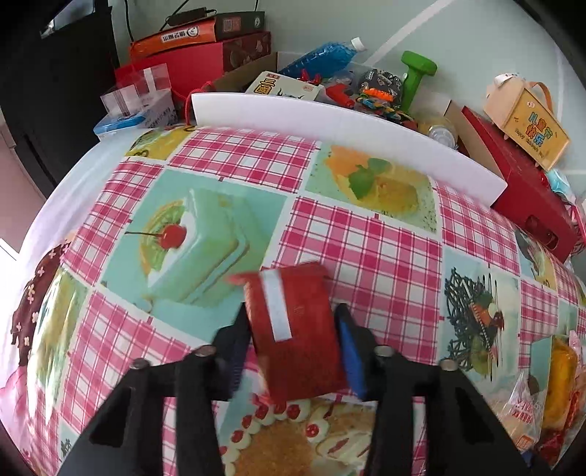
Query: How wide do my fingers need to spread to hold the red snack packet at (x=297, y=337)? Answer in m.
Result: 0.039 m.
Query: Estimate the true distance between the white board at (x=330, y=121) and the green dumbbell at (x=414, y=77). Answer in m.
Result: 0.302 m.
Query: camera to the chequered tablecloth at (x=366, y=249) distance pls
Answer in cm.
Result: 15.0 cm.
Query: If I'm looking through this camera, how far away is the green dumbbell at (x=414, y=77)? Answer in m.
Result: 0.290 m.
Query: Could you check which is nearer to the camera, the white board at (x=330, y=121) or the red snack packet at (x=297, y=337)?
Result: The red snack packet.
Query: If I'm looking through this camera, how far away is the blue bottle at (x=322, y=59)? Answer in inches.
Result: 11.9 in.
